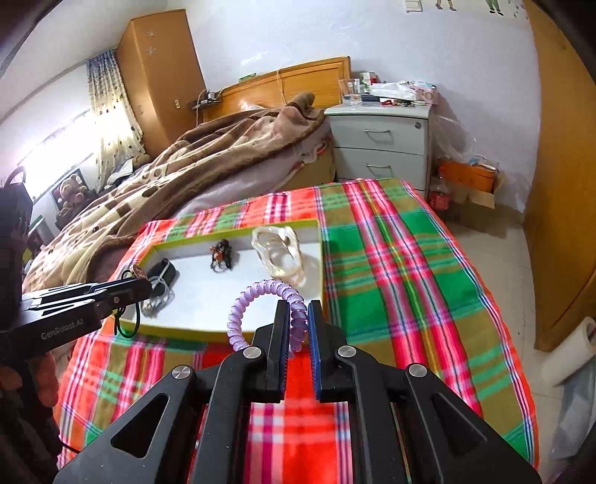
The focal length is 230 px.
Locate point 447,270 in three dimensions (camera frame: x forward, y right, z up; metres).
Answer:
(0.213, 0.166, -0.022)

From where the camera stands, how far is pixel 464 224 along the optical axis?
3.010ft

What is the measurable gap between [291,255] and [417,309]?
14.2 cm

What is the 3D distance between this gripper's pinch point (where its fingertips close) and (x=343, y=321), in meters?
0.090

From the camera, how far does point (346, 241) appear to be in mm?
285

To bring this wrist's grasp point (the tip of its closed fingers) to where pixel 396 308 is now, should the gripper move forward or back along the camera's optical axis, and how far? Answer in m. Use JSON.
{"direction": "forward", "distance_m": 0.068}

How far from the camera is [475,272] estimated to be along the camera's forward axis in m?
0.202

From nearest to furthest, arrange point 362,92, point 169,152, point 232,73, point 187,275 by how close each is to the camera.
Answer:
1. point 187,275
2. point 362,92
3. point 169,152
4. point 232,73

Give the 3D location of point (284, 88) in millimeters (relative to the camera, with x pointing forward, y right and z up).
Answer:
(1172, -75, 1011)

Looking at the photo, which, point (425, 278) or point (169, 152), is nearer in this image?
point (425, 278)

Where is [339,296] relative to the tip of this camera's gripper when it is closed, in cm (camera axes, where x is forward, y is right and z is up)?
(9.7, 4.2, -1.0)

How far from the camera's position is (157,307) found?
0.847 feet

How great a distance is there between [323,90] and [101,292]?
4.382ft

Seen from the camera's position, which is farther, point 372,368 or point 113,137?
point 113,137

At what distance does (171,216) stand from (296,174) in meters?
0.456

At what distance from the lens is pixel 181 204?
1.845 feet

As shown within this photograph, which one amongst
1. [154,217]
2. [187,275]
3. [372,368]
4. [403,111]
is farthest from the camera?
[403,111]

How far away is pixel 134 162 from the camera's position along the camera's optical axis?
1825 millimetres

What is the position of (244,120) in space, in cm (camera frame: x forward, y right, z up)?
(104.4, -26.9, 67.7)

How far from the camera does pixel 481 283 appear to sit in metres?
0.188

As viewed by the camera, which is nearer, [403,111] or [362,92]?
[403,111]

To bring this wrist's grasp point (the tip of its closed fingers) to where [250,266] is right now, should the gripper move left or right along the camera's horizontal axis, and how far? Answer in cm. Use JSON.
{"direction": "left", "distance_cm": 5.8}

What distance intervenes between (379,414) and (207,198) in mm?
631

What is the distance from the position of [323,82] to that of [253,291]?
1302 mm

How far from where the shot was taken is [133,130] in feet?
5.782

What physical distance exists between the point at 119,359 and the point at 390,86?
117.8 cm

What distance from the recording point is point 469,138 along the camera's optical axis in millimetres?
736
